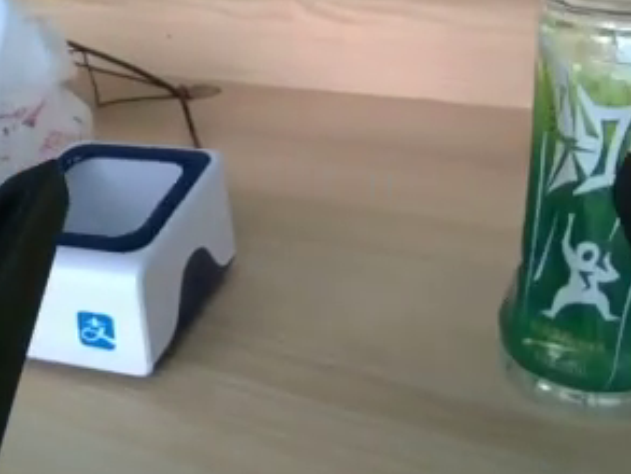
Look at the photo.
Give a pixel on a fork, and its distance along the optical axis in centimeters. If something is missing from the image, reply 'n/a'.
n/a
